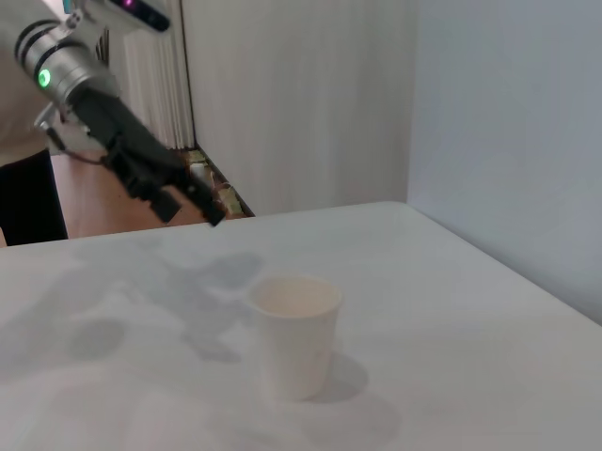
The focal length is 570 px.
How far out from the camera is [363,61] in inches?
45.31

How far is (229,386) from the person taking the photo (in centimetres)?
43.8

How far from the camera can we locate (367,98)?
3.800ft

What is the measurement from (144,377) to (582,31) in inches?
19.25

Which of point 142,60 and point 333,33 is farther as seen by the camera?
point 142,60

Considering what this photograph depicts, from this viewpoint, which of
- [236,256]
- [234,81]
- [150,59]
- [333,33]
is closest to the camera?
[236,256]

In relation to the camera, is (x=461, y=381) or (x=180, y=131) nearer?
(x=461, y=381)

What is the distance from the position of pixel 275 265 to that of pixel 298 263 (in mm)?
27

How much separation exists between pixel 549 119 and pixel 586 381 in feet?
0.855

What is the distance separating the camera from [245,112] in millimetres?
2055

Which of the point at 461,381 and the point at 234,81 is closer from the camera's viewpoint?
the point at 461,381

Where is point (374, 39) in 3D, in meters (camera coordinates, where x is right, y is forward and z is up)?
(0.129, 1.095, 0.358)

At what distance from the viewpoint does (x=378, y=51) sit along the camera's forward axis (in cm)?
108.7

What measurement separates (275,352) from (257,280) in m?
0.200

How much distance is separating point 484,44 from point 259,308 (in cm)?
43.3

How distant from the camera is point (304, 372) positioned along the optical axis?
1.358ft

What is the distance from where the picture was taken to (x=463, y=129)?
27.76 inches

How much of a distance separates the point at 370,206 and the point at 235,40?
1.412 m

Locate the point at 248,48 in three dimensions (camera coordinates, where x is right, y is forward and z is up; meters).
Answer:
(-0.194, 1.897, 0.593)

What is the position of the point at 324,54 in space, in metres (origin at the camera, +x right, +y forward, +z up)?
(0.041, 1.323, 0.399)

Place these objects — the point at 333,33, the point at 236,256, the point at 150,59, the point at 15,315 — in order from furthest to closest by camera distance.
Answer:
1. the point at 150,59
2. the point at 333,33
3. the point at 236,256
4. the point at 15,315

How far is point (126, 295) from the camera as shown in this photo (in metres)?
0.567

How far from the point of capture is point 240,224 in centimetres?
74.8
